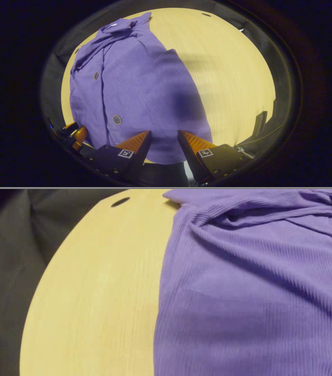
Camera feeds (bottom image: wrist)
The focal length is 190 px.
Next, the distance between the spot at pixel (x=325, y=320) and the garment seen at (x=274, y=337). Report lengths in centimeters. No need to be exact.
5 centimeters
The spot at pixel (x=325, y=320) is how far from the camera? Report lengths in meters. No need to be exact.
0.12 meters
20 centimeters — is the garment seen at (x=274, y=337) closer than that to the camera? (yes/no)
yes
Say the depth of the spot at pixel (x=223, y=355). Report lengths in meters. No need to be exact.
0.14 meters
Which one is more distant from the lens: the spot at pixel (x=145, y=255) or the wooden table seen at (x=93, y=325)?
the spot at pixel (x=145, y=255)
